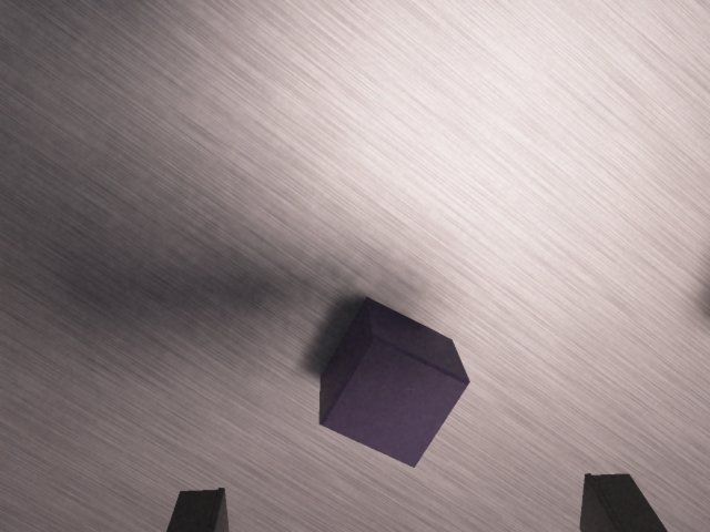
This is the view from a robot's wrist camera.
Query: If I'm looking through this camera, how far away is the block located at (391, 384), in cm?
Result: 18.3 cm
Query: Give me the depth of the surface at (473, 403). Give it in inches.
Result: 8.7 in
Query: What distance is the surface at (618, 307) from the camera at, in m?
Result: 0.212 m
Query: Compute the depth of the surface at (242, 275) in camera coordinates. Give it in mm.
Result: 204 mm
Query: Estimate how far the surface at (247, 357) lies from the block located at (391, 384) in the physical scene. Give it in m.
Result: 0.052 m
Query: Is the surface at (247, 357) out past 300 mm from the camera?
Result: no
